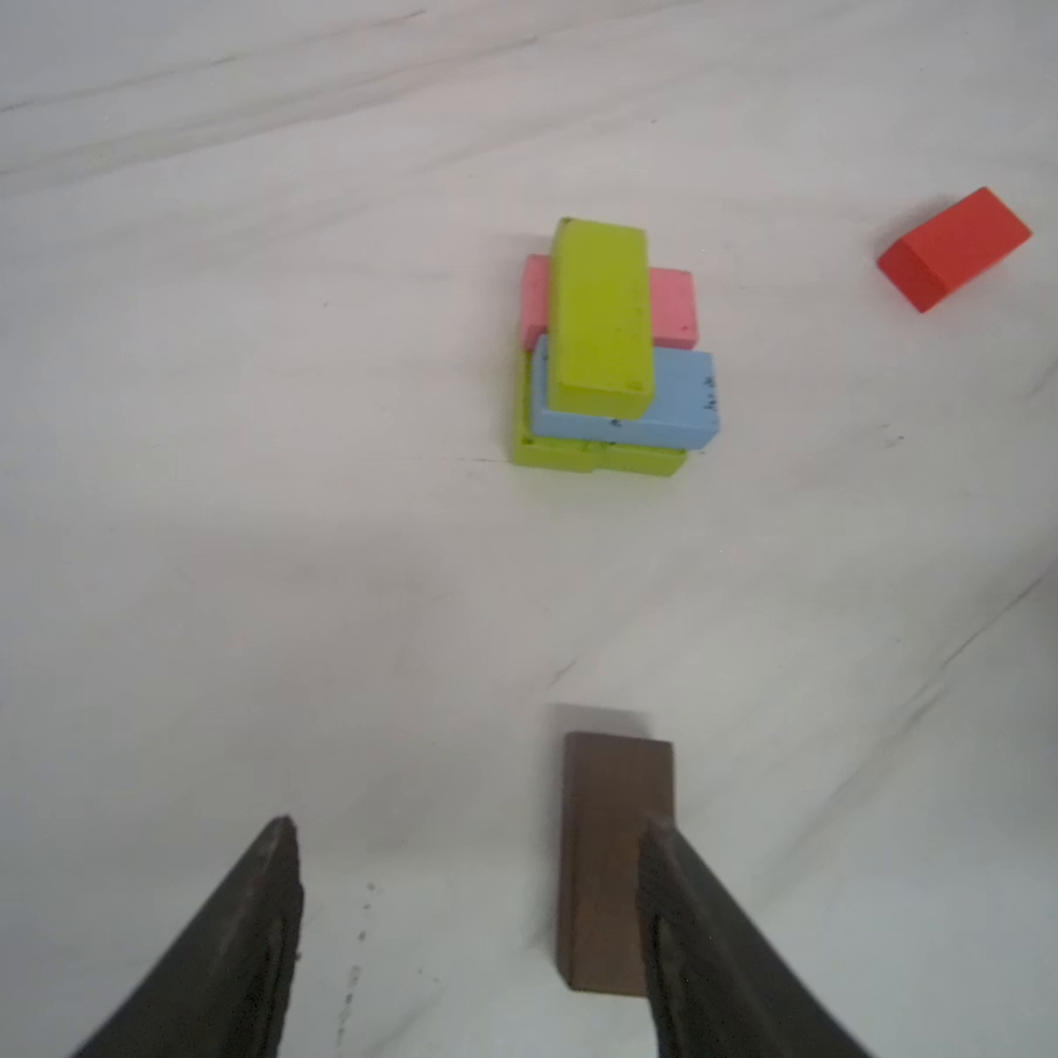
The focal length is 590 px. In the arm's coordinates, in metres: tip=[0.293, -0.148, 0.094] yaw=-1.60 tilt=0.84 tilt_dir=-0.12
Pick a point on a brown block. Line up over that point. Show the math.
Brown block: pixel (608, 826)
Going straight down, the gripper lands at: (436, 812)
Offset right in the picture ≈ 0.047 m
Offset up in the picture ≈ -0.003 m
Picture right, in the arm's axes = (cos(yaw), sin(yaw)) = (cos(-1.60), sin(-1.60)) = (-0.029, -1.000)
Picture up, in the arm's axes = (-sin(yaw), cos(yaw)) = (1.000, -0.029)
Move = offset right · picture right + offset up · picture up = 0.047 · (-0.029, -1.000) + (-0.003) · (1.000, -0.029) = (-0.004, -0.047) m
New position = tip + move = (0.293, -0.148) + (-0.004, -0.047) = (0.289, -0.195) m
Length of the move = √((-0.004)² + (-0.047)²) = 0.047 m
Lined up before the move (within 0.02 m)? 0.047 ≥ 0.02, so no
